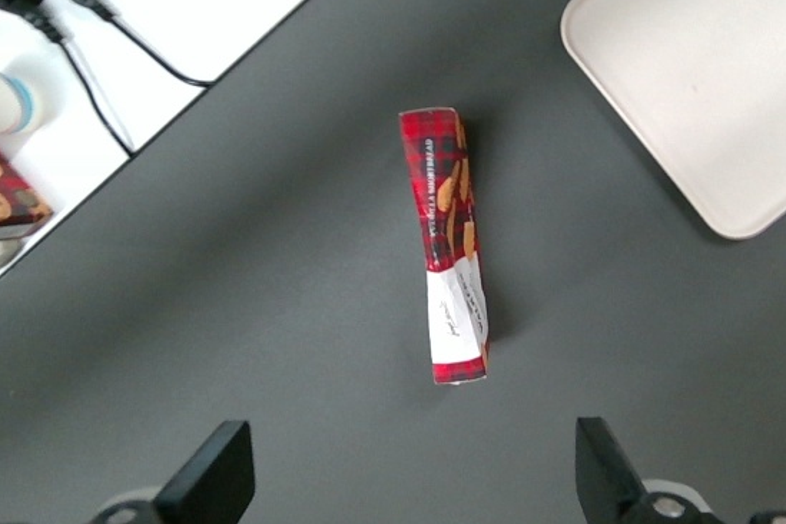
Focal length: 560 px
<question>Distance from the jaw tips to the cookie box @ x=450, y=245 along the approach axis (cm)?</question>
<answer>27.0 centimetres.</answer>
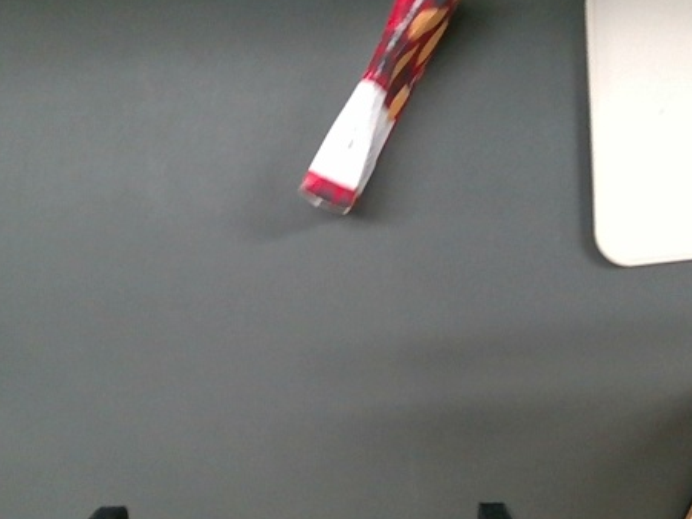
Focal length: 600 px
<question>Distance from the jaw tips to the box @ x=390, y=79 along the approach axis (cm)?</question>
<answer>30.9 centimetres.</answer>
